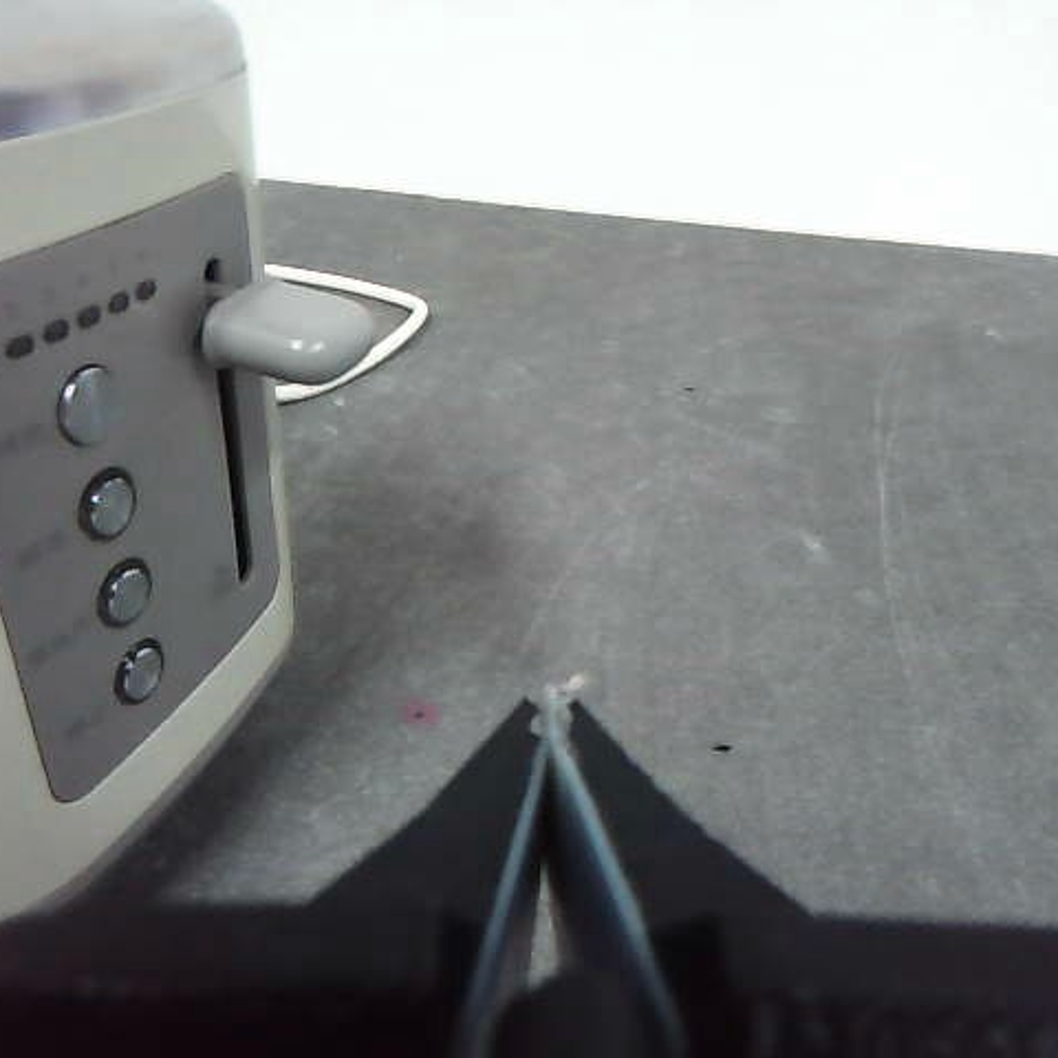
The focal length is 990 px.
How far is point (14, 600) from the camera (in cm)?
17.0
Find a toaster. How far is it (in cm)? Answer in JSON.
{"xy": [71, 611], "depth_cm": 18.3}
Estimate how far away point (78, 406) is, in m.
0.17
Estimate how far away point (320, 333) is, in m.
0.20
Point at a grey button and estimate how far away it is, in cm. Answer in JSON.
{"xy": [139, 671], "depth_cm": 20.6}
